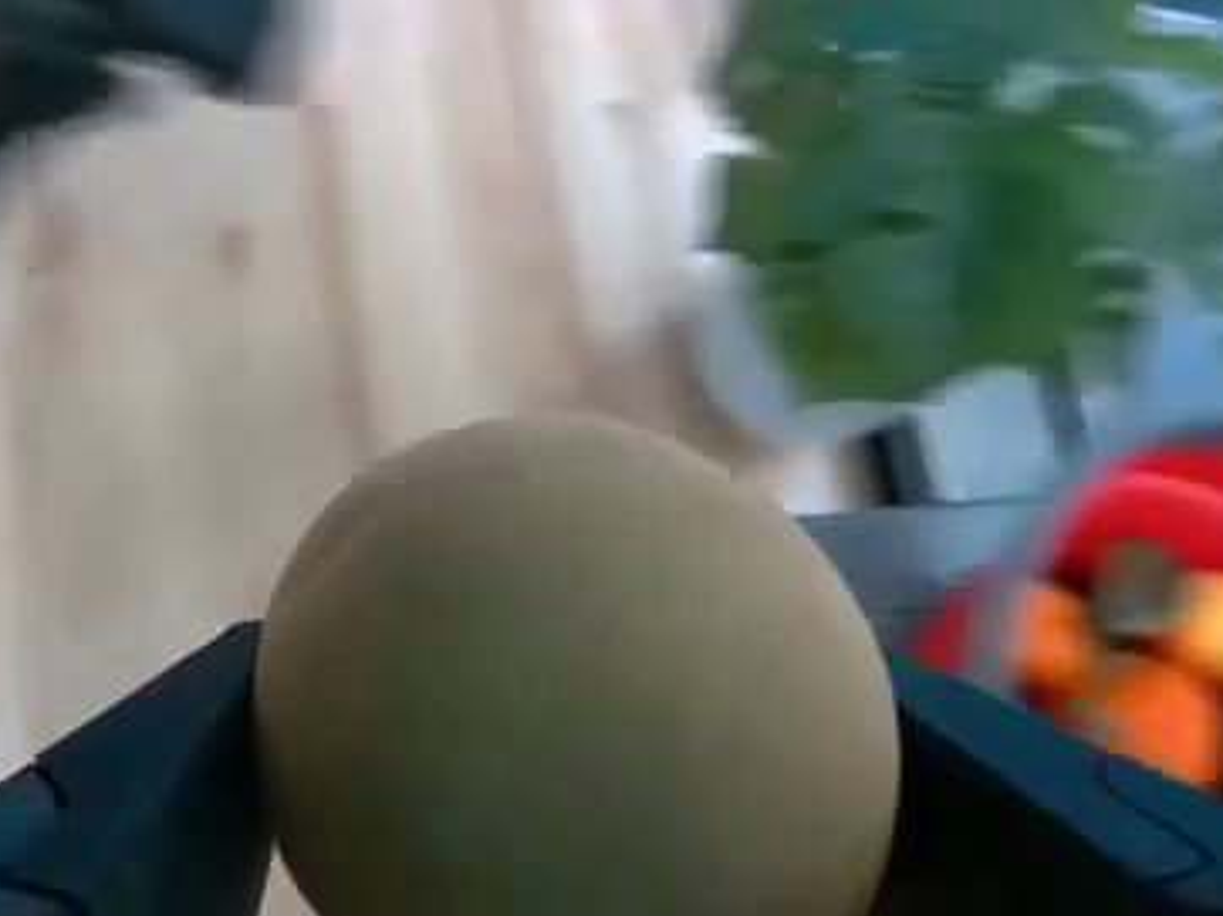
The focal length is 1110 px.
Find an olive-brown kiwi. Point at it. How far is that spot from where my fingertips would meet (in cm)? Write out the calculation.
Where the fingertips would meet: at (561, 679), depth ≈ 10.9 cm
Olive-brown kiwi: at (576, 711), depth ≈ 7.5 cm
Ahead = object depth - fingertip depth = 7.5 - 10.9 = -3.4 cm
Right of the fingertips ≈ -0.2 cm
Down from the fingertips ≈ -0.4 cm
Straight-line distance = √(ahead² + right² + down²) = √((-3.4)² + (-0.2)² + (-0.4)²) = 3.4 cm
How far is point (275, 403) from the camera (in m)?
0.420
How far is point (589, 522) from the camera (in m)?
0.080
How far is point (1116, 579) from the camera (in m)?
0.289
